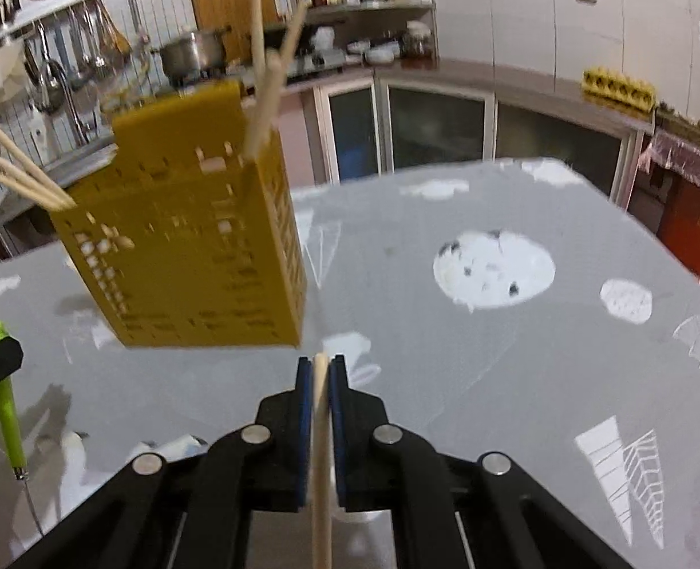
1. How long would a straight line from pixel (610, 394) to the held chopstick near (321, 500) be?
Approx. 0.197 m
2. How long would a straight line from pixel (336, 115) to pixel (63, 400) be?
Approx. 1.341 m
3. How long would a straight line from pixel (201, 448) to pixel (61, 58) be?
Approx. 1.548 m
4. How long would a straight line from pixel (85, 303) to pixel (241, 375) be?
Approx. 0.207 m
